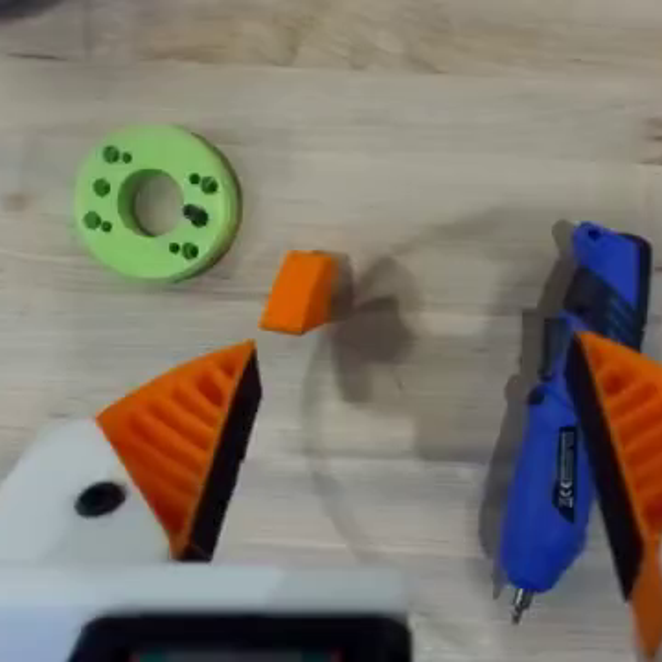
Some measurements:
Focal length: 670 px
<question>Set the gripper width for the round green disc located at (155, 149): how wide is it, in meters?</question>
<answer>Roughly 0.090 m</answer>
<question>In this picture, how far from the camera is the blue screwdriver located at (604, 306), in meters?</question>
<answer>Roughly 0.357 m</answer>
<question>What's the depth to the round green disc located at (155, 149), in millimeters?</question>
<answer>Roughly 374 mm</answer>
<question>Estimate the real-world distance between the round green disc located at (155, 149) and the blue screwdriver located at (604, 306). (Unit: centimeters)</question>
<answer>Roughly 26.0 cm</answer>
